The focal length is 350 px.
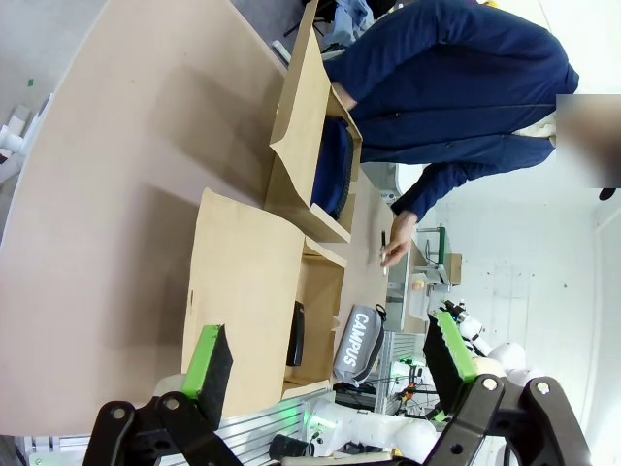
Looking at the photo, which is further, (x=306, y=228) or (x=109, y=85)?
(x=306, y=228)

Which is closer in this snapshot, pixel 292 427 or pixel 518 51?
pixel 518 51

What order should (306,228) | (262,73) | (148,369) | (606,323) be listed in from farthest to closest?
1. (606,323)
2. (306,228)
3. (262,73)
4. (148,369)

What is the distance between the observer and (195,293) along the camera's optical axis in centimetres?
32.7

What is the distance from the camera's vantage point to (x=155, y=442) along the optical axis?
8.5cm

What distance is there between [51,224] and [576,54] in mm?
2958

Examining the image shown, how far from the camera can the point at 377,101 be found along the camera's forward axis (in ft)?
2.491

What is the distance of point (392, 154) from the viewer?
84.8cm

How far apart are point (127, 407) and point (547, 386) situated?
0.127 meters

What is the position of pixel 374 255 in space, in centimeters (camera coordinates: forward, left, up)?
(109.5, -20.0, -5.5)

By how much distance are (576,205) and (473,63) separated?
3440 millimetres

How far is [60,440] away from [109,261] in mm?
202

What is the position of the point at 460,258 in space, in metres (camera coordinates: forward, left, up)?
(2.679, -1.214, -0.166)

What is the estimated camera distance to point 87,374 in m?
0.290

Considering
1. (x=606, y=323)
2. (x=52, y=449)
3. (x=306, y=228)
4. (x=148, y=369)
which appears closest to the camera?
(x=52, y=449)

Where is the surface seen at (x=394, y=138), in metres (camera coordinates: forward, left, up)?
(0.797, -0.199, 0.237)

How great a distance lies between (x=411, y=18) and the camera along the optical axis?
1.847ft

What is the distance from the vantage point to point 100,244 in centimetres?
31.2

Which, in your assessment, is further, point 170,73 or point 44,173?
point 170,73

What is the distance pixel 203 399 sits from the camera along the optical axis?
99 millimetres

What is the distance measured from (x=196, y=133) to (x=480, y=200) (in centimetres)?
370.8

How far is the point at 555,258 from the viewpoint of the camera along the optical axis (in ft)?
9.888

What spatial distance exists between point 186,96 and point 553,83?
0.717m
